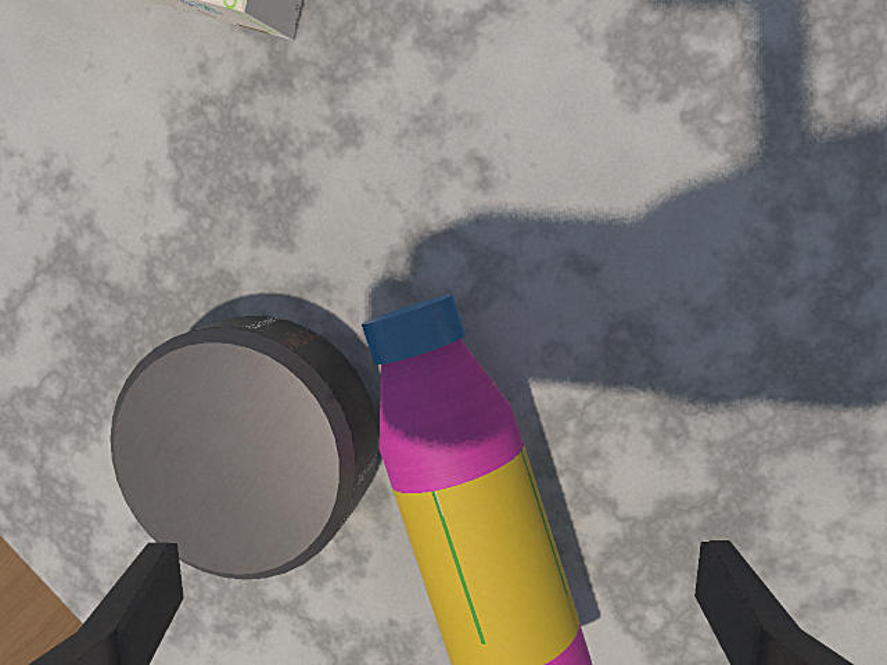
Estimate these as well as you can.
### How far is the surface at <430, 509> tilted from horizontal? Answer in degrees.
around 18 deg

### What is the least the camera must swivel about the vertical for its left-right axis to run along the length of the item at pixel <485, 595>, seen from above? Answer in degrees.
around 72 deg

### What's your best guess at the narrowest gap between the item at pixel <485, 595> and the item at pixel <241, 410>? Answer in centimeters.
around 0.6 centimeters

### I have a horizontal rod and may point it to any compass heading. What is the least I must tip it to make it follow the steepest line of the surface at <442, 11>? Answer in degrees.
around 0 deg

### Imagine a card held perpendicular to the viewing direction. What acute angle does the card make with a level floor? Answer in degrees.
around 14 deg

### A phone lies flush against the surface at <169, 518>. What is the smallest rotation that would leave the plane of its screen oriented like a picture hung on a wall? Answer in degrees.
around 90 deg

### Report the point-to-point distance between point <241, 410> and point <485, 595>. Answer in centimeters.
around 9.3 centimeters

